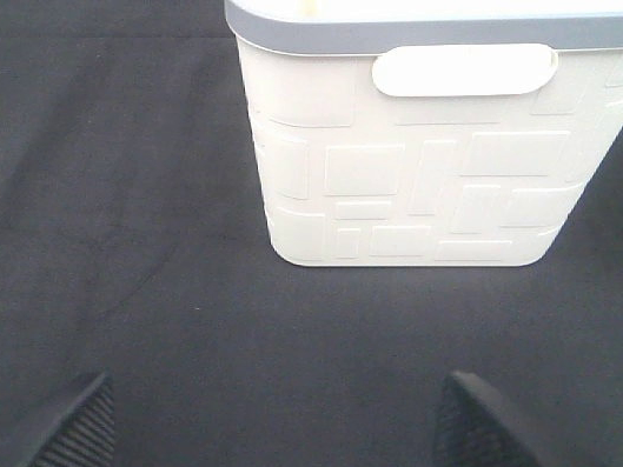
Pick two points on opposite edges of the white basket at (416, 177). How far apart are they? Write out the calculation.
Real size ≈ 22.3 cm
Edges: (252, 133), (618, 133)
Apparent size = 618 - 252 = 366 px
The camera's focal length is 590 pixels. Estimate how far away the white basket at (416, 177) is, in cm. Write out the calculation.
Distance = focal length * real size / apparent size = 590 * 22.3 / 366 = 35.9 cm
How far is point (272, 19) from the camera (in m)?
0.289
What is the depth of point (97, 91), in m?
0.666
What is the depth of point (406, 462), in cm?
37.3
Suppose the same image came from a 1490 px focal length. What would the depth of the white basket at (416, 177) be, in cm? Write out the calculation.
Distance = focal length * real size / apparent size = 1490 * 22.3 / 366 = 90.8 cm
